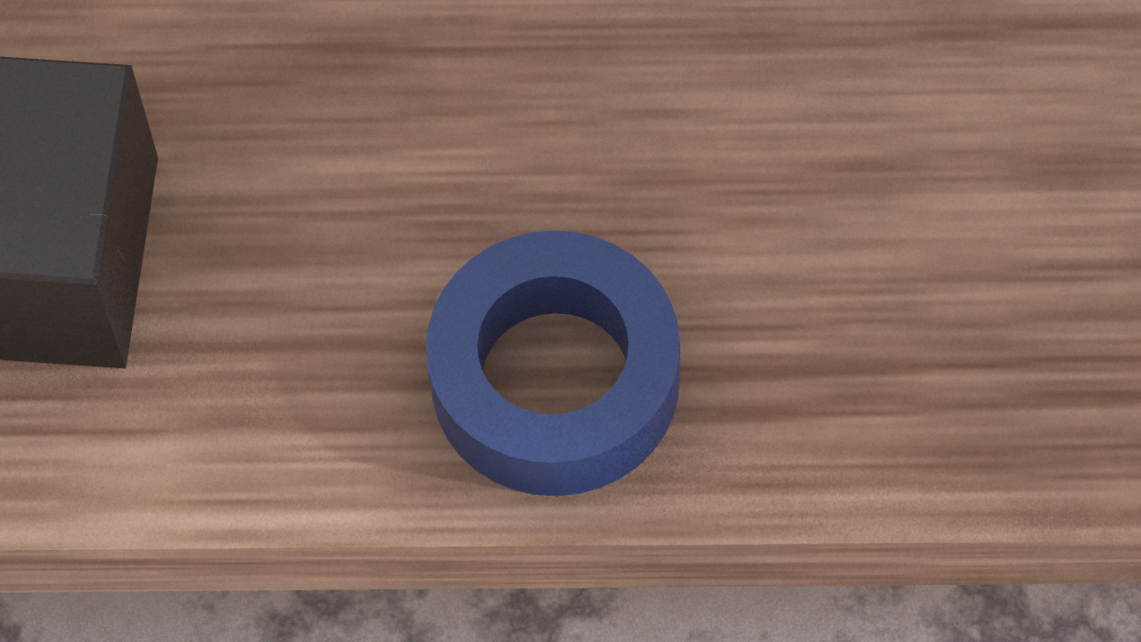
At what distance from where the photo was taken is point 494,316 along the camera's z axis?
745 mm

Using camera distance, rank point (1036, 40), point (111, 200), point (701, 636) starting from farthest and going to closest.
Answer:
point (701, 636) > point (1036, 40) > point (111, 200)

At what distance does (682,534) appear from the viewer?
73.7cm

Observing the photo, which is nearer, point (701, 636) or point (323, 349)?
point (323, 349)

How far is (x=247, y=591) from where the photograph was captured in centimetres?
143.4

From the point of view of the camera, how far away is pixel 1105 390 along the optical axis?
2.454 ft

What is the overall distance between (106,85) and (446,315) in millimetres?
87

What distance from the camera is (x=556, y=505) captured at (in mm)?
740

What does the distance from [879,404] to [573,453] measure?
7.1 centimetres

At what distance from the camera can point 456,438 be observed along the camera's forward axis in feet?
2.42

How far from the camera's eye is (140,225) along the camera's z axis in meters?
0.76

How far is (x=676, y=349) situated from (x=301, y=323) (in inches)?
3.35

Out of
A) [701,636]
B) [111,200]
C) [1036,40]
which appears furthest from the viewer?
[701,636]

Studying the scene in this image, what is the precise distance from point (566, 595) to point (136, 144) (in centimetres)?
70.3

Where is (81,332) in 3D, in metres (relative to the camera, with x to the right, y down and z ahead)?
(-0.104, 0.002, 0.739)

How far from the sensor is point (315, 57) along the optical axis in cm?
78.7

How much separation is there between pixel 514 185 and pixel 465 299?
0.04 metres

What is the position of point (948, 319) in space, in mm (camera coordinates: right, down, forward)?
(82, 0, 756)

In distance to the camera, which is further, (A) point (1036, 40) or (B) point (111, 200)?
(A) point (1036, 40)

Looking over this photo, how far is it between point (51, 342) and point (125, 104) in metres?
0.06

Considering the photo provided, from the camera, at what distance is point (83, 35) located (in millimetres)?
791

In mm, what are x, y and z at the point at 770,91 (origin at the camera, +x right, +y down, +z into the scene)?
(45, -52, 780)
